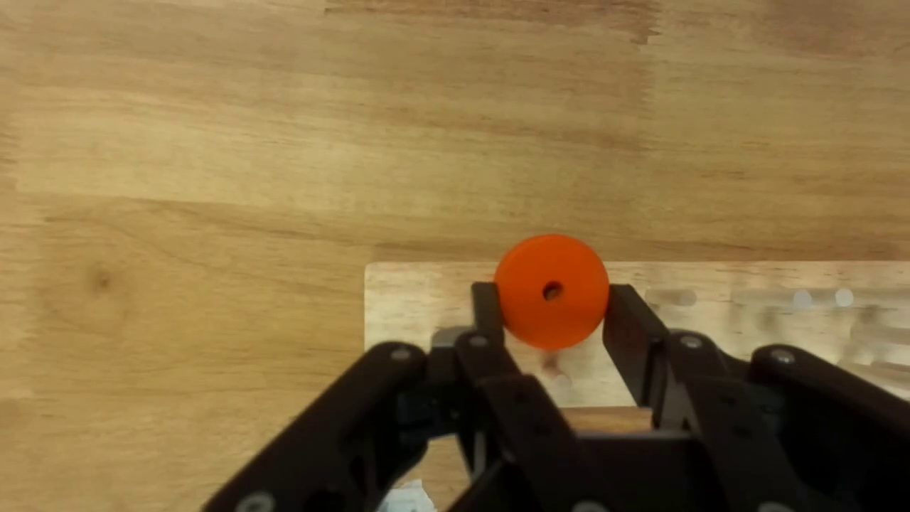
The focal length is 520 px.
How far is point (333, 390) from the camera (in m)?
0.106
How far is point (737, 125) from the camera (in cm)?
21.4
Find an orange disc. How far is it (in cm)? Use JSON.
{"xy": [551, 279], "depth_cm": 16.1}
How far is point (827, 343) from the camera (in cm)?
20.1
